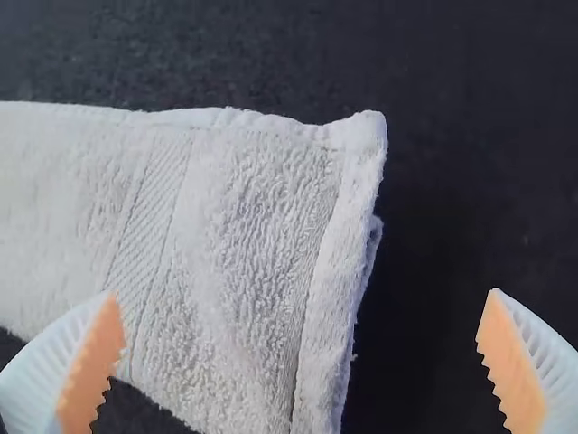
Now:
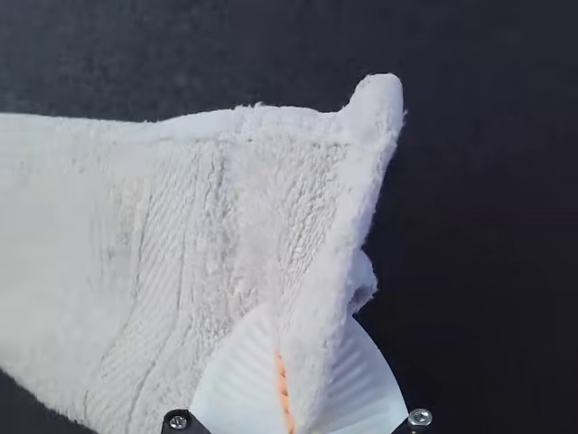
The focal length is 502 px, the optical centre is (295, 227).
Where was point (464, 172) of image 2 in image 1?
[451, 129]
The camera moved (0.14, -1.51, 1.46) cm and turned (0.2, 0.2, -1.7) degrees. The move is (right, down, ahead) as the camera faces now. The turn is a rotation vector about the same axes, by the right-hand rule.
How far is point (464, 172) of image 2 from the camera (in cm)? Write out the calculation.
Match in image 1: (451, 129)
Lens distortion: too large to triangulate
Estimated depth: about 15.6 cm
